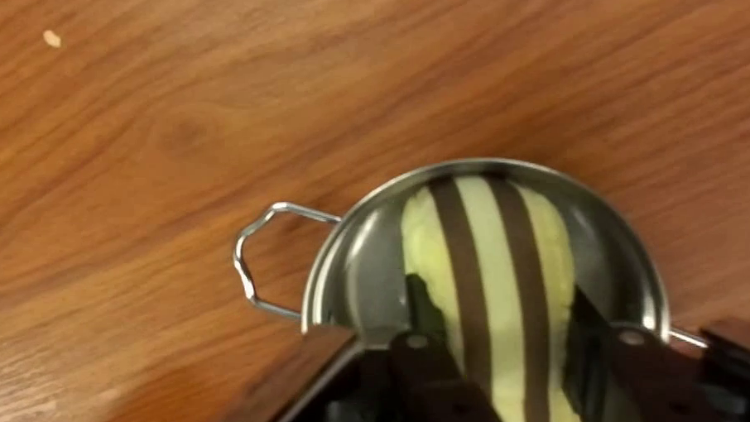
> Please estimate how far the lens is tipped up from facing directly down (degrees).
About 19 degrees.
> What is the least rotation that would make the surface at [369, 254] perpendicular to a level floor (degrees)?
About 80 degrees.
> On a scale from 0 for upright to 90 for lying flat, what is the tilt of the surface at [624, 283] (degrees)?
About 61 degrees.
